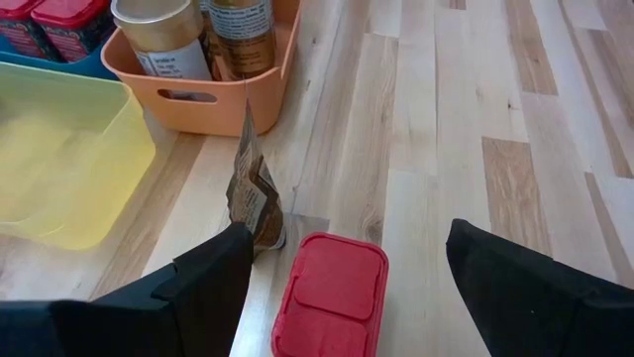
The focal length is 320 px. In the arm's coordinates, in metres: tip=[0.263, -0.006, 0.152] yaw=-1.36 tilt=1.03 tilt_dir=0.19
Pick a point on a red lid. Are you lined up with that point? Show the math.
Red lid: pixel (331, 310)
Where the gripper would land if lowered vertically: (338, 296)
Offset right in the image ≈ -0.003 m
Offset up in the image ≈ -0.006 m
Image right, in the arm's axes = (cos(yaw), sin(yaw)) = (cos(-1.36), sin(-1.36)) = (0.209, -0.978)
Image up, in the arm's axes = (-sin(yaw), cos(yaw)) = (0.978, 0.209)
Move = offset right · image right + offset up · image up = -0.003 · (0.209, -0.978) + (-0.006) · (0.978, 0.209) = (-0.006, 0.002) m
New position = tip + move = (0.263, -0.006) + (-0.006, 0.002) = (0.257, -0.004) m
Length of the move = √((-0.006)² + 0.002²) = 0.006 m
Lined up (within 0.02 m)? 0.006 < 0.02, so yes
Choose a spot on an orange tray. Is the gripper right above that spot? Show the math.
Orange tray: pixel (214, 118)
Where the gripper would land if lowered vertically: (338, 296)
Offset right in the image ≈ -0.101 m
Offset up in the image ≈ 0.166 m
Image right, in the arm's axes = (cos(yaw), sin(yaw)) = (cos(-1.36), sin(-1.36)) = (0.209, -0.978)
Image up, in the arm's axes = (-sin(yaw), cos(yaw)) = (0.978, 0.209)
Move = offset right · image right + offset up · image up = -0.101 · (0.209, -0.978) + 0.166 · (0.978, 0.209) = (0.141, 0.133) m
New position = tip + move = (0.263, -0.006) + (0.141, 0.133) = (0.404, 0.127) m
Length of the move = √(0.141² + 0.133²) = 0.194 m
Lined up (within 0.02 m)? 0.194 ≥ 0.02, so no
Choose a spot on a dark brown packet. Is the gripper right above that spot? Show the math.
Dark brown packet: pixel (254, 203)
Where the gripper would land if lowered vertically: (338, 296)
Offset right in the image ≈ -0.051 m
Offset up in the image ≈ 0.065 m
Image right, in the arm's axes = (cos(yaw), sin(yaw)) = (cos(-1.36), sin(-1.36)) = (0.209, -0.978)
Image up, in the arm's axes = (-sin(yaw), cos(yaw)) = (0.978, 0.209)
Move = offset right · image right + offset up · image up = -0.051 · (0.209, -0.978) + 0.065 · (0.978, 0.209) = (0.053, 0.063) m
New position = tip + move = (0.263, -0.006) + (0.053, 0.063) = (0.316, 0.057) m
Length of the move = √(0.053² + 0.063²) = 0.082 m
Lined up (within 0.02 m)? 0.082 ≥ 0.02, so no
